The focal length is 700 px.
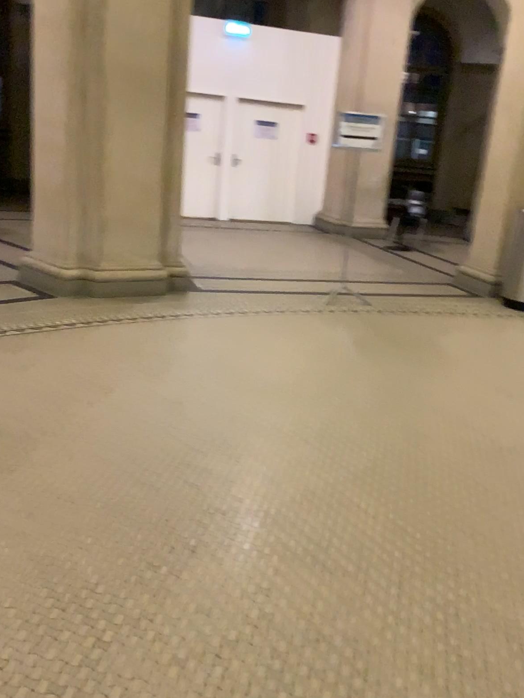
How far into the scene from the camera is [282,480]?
10.4ft

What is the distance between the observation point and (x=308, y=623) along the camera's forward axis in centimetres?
227

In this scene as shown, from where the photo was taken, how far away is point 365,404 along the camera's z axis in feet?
13.8

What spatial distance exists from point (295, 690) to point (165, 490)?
46.1 inches

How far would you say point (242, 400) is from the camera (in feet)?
13.3

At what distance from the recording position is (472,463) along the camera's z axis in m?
3.51

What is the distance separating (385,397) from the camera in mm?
4338

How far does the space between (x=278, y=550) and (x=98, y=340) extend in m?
2.56

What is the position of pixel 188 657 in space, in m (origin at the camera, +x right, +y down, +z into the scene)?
(-0.21, 0.90, 2.09)

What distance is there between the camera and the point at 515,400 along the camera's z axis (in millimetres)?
4507

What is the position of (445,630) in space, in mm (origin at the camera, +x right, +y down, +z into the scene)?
(593, 910, 2293)

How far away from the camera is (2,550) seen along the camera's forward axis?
2500 millimetres

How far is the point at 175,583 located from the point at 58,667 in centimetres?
49

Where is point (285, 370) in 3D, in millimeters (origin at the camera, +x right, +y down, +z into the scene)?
(154, 142, 4618)

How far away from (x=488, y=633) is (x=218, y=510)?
1.11m

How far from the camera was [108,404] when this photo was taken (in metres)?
3.82
